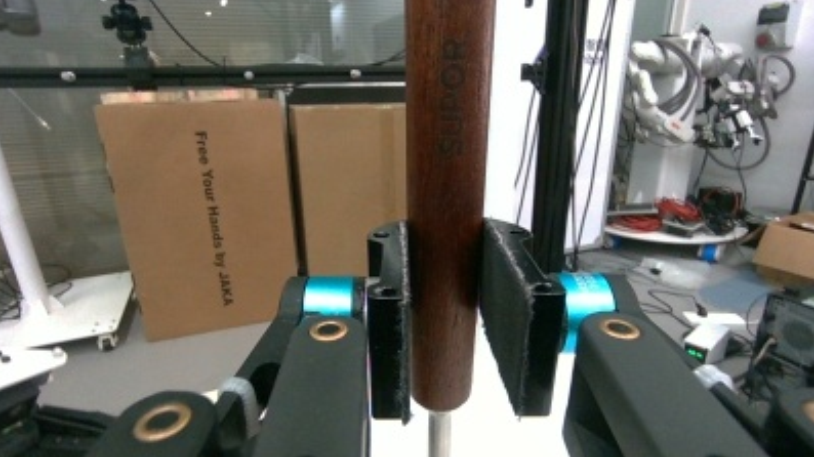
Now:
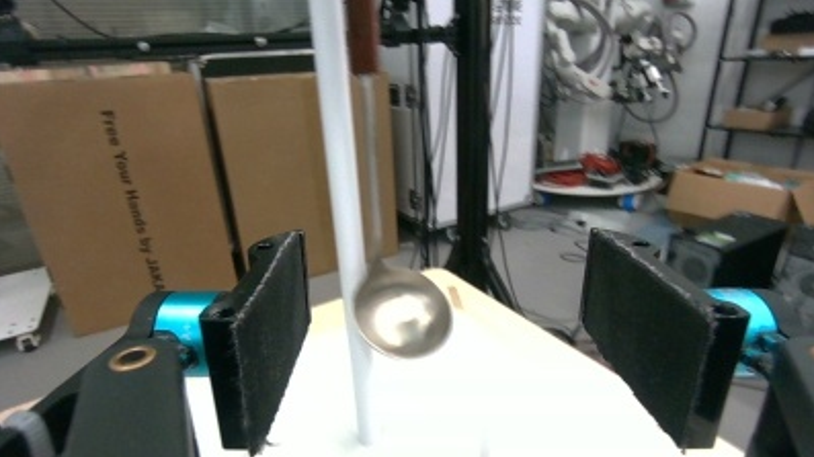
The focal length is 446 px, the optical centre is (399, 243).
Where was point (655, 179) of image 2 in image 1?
[740, 230]
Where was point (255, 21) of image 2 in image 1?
[332, 53]
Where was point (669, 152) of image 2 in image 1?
[758, 202]
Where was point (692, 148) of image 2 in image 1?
[785, 199]
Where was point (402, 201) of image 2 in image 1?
hidden
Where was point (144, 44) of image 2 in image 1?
[249, 73]
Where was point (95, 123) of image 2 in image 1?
[189, 143]
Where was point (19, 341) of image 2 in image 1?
[100, 340]
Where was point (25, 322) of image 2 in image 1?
[107, 323]
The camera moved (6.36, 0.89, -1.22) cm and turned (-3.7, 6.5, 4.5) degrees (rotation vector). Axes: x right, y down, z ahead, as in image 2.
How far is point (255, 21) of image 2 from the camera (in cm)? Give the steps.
Same point in image 1: (332, 53)
Lens distortion: small
Corrected for the turn = (332, 53) rotated by (3.7, -6.5, -4.5) degrees = (259, 21)
Parallax in x = 259 − 255 = 4 px, too small to triangulate
Depth by eye ≈ 245.3 cm
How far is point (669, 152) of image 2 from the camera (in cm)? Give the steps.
Same point in image 1: (758, 202)
Lens distortion: small
Corrected for the turn = (758, 202) rotated by (3.7, -6.5, -4.5) degrees = (679, 153)
Parallax in x = 679 − 669 = 10 px
Pixels from centre = 679 − 399 = 280 px
Depth = (focal length × move right − pixels from centre × move ahead) / parallax = (446 × 6.36 − 280 × (-1.22)) / 10 = (2836.56 − (-341.6)) / 10 = 3178.16 / 10 = 317.8 cm
